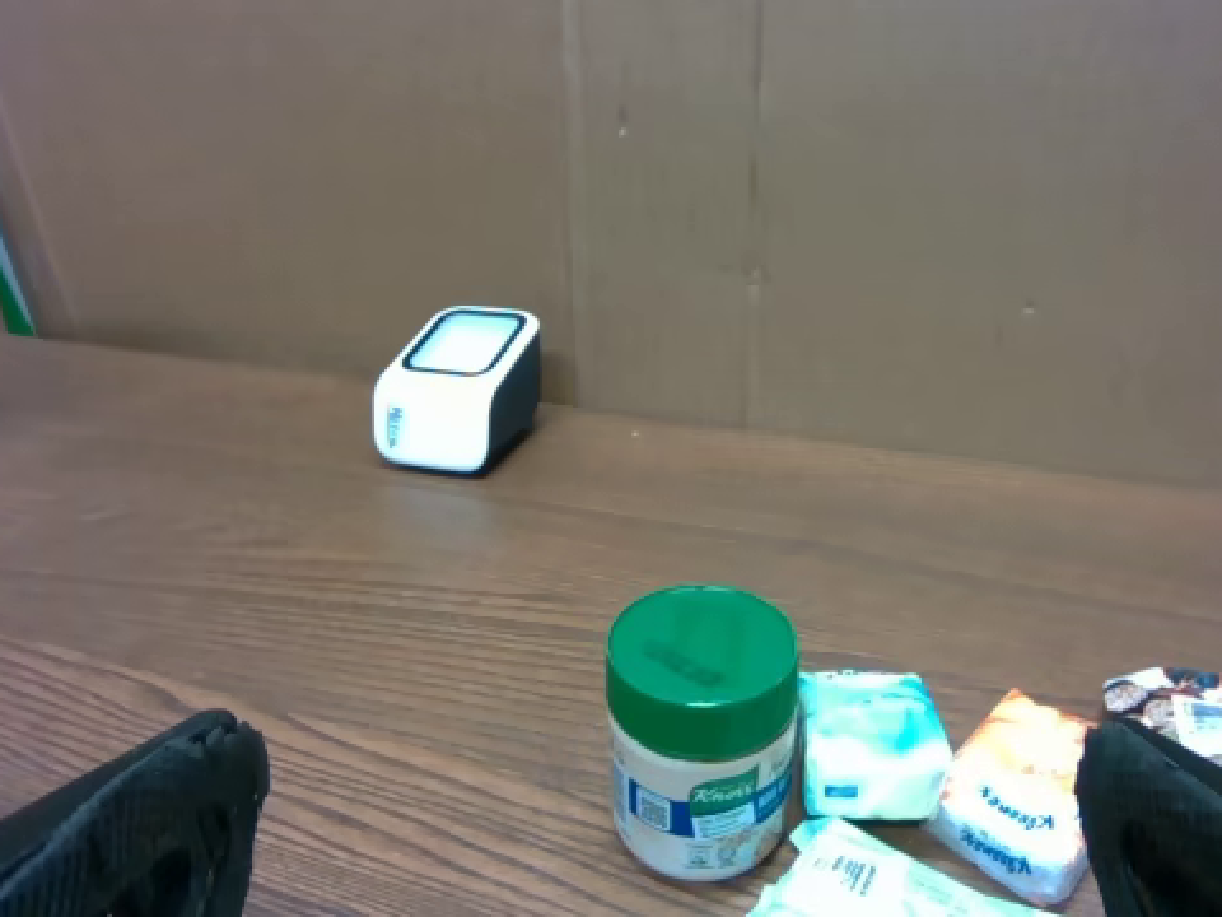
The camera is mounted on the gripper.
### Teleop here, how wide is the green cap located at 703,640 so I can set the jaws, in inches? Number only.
2.4

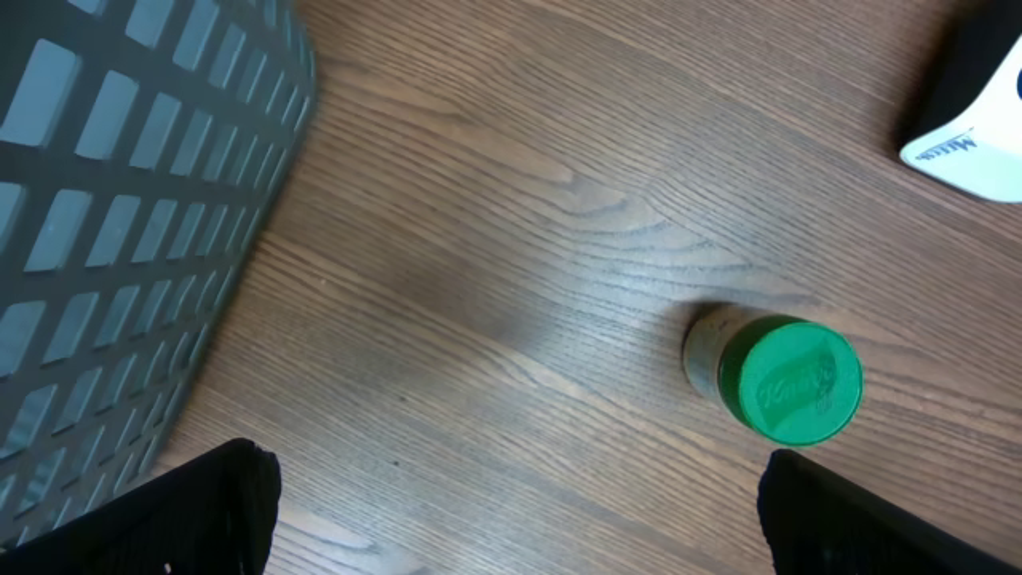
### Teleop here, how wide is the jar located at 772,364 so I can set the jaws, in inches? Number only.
2.4

